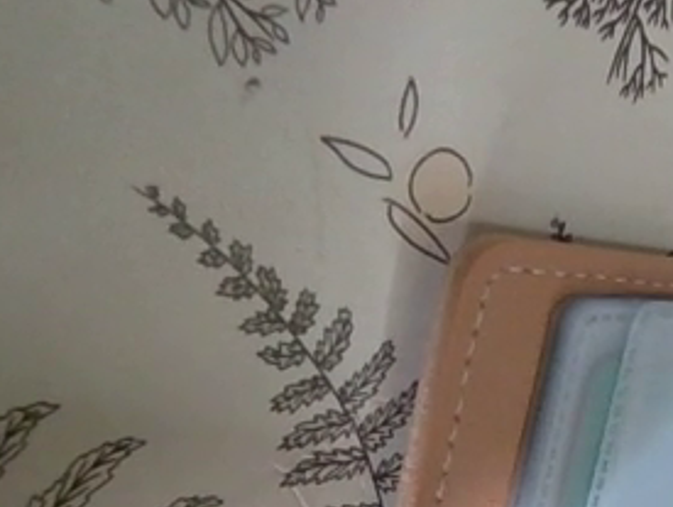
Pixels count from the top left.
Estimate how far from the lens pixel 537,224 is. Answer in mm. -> About 100 mm.
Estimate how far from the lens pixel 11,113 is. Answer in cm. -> About 7.5 cm.
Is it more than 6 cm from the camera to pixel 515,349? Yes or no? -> Yes.
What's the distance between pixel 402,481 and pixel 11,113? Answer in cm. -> About 4.9 cm.
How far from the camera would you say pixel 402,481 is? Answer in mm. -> About 97 mm.
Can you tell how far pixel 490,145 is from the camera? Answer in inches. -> About 3.8 in.
